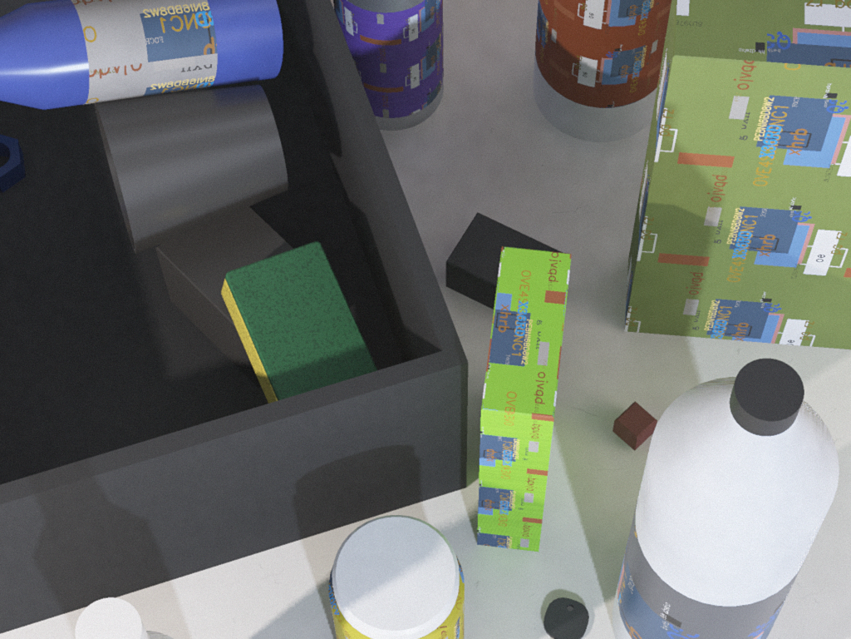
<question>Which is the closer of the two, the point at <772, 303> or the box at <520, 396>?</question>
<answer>the box at <520, 396></answer>
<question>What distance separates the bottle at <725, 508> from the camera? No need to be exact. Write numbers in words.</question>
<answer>eight hundred thirty-seven millimetres</answer>
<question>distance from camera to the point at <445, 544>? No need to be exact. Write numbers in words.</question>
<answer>nine hundred seventy millimetres</answer>
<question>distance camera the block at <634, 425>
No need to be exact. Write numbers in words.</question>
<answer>one thousand one hundred eleven millimetres</answer>
